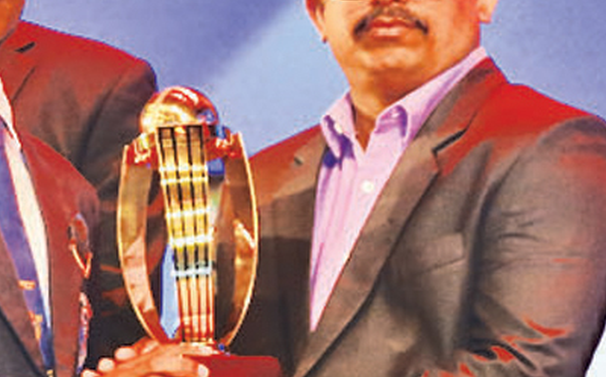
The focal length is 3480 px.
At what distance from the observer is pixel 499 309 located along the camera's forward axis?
585cm

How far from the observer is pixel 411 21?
20.1 ft

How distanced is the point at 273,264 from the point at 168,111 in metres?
0.61

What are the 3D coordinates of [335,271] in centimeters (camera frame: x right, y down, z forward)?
(6, 15, 616)

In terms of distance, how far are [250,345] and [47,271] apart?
0.39 m

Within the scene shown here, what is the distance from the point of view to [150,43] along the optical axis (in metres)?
6.60

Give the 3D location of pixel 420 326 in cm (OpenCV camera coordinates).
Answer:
(20, 24, 599)

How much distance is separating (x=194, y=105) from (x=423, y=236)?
1.70 ft

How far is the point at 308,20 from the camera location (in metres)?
6.44

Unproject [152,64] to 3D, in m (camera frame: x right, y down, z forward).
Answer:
(-0.29, -0.24, 6.59)

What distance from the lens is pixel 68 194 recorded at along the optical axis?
6.40 m

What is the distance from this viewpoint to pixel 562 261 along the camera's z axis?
586cm

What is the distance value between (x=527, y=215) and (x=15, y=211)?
980 millimetres

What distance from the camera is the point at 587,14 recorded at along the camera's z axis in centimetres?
629

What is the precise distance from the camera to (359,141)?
6244mm

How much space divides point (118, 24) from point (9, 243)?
619mm

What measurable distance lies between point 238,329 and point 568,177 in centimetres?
67

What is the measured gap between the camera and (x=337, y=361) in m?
6.08
